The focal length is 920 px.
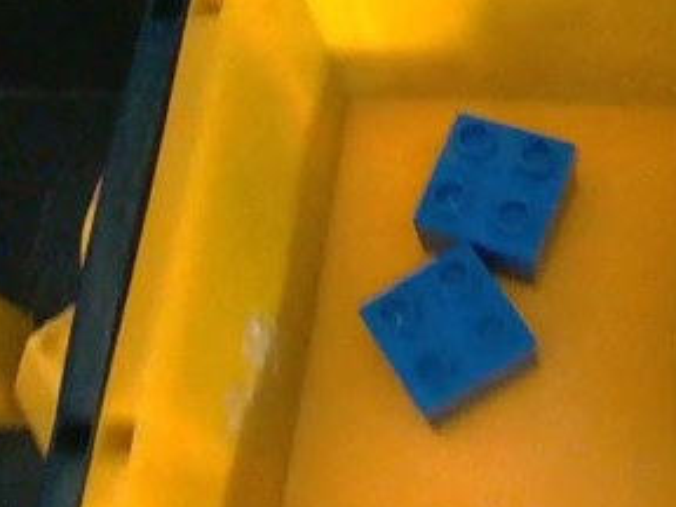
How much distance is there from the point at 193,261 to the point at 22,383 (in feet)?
0.284

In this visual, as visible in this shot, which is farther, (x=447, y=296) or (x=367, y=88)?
(x=367, y=88)

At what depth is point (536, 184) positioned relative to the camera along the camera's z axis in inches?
8.77

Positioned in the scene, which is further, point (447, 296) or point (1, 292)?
point (1, 292)

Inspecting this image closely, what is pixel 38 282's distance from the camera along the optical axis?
27.2cm

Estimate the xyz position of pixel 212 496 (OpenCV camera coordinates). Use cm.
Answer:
(-2.6, 5.0, 18.5)

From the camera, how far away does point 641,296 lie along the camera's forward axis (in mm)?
225

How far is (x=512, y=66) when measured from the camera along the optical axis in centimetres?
23.8

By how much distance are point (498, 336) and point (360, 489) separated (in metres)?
0.052

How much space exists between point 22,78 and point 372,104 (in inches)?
4.23

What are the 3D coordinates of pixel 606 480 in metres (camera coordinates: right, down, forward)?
(0.064, 0.054, 0.211)

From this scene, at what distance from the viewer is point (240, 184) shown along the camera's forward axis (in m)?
0.195

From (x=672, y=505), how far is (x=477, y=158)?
95 mm

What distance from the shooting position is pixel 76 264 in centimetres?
27.1

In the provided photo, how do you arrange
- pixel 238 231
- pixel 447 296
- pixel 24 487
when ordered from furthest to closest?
pixel 24 487, pixel 447 296, pixel 238 231

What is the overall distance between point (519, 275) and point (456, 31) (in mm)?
61

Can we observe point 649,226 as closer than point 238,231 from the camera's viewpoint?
No

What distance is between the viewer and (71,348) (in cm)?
17.3

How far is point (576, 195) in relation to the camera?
23.9 cm

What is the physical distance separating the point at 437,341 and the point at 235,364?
0.049 metres

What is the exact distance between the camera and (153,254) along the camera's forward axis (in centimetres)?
17.5

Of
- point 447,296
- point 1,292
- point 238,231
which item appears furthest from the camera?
point 1,292

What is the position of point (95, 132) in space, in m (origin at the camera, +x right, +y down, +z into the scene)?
(-0.072, -0.035, 0.286)
